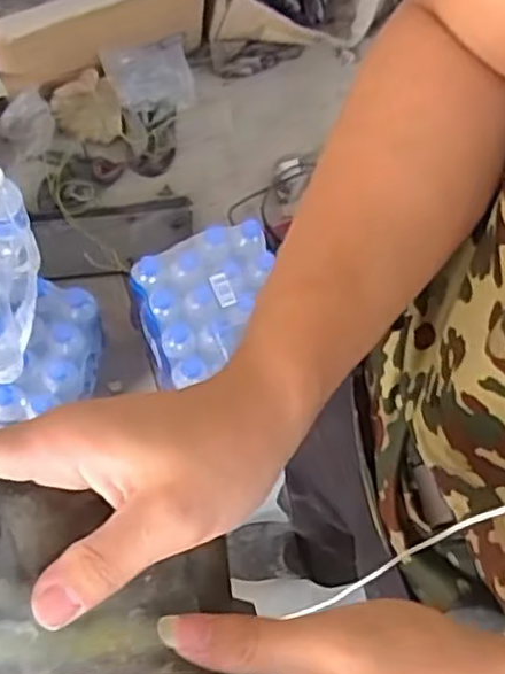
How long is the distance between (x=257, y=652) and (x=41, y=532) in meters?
0.092

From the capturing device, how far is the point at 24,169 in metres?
1.550

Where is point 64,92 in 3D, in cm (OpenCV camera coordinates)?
(-35.0, -44.2, 147.6)

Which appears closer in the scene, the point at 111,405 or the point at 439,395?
the point at 111,405

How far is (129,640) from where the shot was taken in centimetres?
28.3

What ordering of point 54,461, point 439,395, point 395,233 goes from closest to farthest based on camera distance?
point 54,461
point 395,233
point 439,395

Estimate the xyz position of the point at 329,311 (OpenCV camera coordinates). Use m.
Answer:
(0.032, -0.009, 0.341)

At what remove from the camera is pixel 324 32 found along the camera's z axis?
5.519ft

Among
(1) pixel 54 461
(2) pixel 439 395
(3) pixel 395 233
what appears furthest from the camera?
(2) pixel 439 395

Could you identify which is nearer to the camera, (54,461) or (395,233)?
(54,461)

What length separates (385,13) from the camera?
67.23 inches

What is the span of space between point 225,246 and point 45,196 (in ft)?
1.388

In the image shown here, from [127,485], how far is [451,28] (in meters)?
0.258

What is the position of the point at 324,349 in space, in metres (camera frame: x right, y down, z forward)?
(0.030, 0.007, 0.335)

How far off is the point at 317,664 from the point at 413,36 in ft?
0.947

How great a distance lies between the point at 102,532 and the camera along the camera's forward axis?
0.276 metres

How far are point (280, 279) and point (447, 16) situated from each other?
5.66 inches

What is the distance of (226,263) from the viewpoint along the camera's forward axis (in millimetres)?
1308

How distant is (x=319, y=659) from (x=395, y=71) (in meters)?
0.269

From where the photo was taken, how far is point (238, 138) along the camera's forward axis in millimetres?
1591

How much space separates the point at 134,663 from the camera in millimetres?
280

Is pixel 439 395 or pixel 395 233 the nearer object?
pixel 395 233

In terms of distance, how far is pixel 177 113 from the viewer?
1585 millimetres
